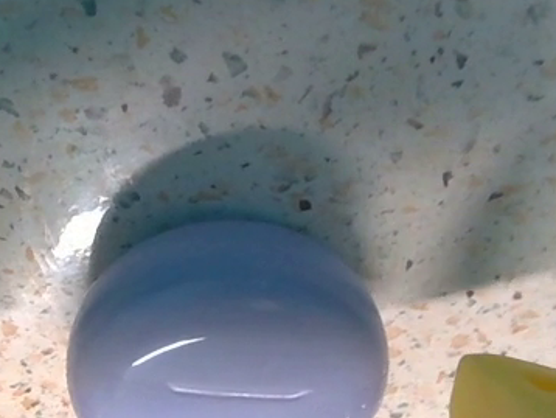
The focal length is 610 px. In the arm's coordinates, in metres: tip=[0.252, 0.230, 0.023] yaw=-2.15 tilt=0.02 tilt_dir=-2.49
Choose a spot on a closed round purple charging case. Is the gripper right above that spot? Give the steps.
Closed round purple charging case: at (227, 353)
Going straight down, the gripper lands at: (217, 386)
Gap right in the image ≈ 0.001 m
Gap up in the image ≈ 0.011 m
Image right, in the arm's axes = (cos(yaw), sin(yaw)) = (cos(-2.15), sin(-2.15)) = (-0.547, -0.837)
Image up, in the arm's axes = (-sin(yaw), cos(yaw)) = (0.837, -0.547)
Move = gap right * image right + gap up * image up = 0.001 * (-0.547, -0.837) + 0.011 * (0.837, -0.547) = (0.009, -0.007) m
Goal = tip + move = (0.252, 0.230) + (0.009, -0.007) = (0.261, 0.223) m
Length of the move = sqrt(0.009^2 + (-0.007)^2) = 0.011 m
Lined up (within 0.02 m)? 0.011 < 0.02, so yes
